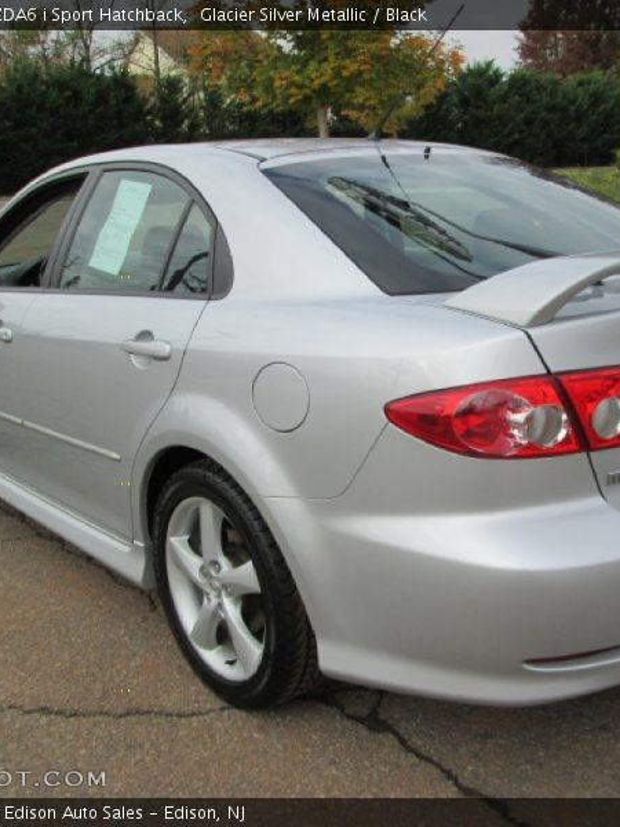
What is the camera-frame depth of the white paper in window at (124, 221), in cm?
311.1
